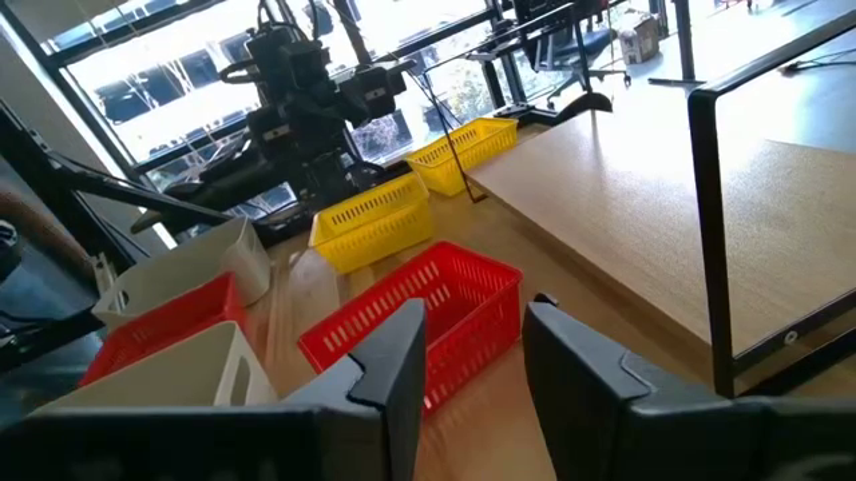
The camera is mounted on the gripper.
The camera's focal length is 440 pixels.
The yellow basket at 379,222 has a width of 141 mm.
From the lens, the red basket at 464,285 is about 376 mm away.
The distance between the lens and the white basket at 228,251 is 538 mm.
